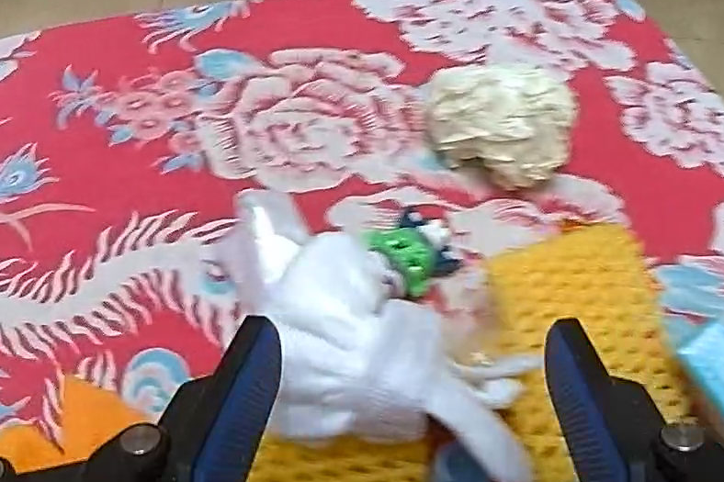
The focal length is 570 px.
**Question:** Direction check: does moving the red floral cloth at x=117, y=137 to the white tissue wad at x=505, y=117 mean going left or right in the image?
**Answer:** right

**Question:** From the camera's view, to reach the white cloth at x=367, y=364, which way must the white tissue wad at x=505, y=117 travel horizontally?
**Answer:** left

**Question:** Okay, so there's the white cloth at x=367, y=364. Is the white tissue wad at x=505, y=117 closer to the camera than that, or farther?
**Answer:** farther

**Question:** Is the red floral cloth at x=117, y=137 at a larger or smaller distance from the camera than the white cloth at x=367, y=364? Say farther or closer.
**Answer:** farther

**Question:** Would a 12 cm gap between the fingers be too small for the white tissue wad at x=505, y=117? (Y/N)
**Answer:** N

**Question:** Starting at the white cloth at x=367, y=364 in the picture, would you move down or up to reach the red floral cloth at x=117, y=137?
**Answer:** up

